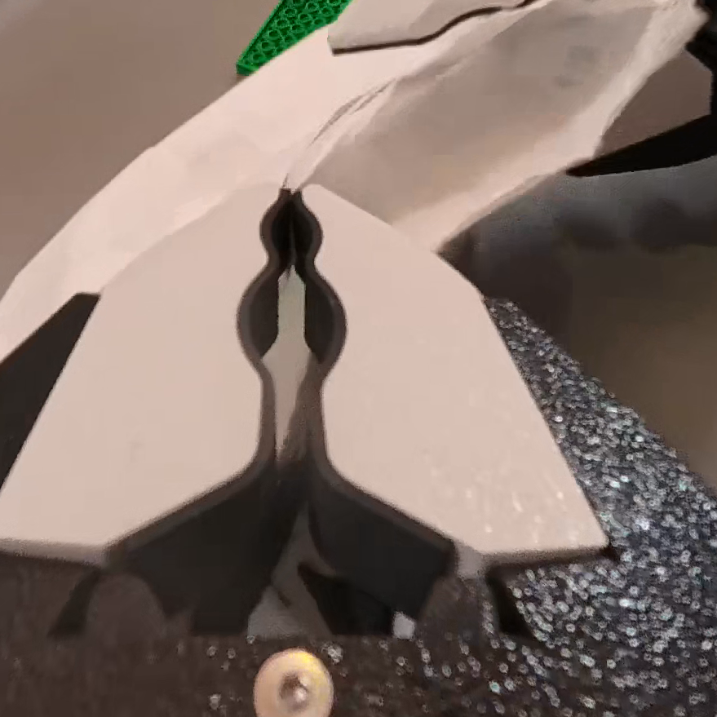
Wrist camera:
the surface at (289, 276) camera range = 9.2 inches
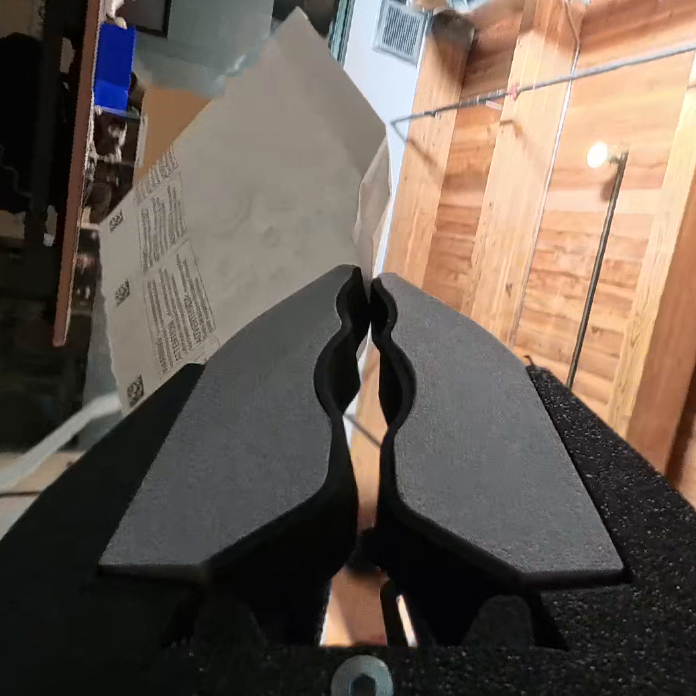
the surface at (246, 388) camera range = 3.6 inches
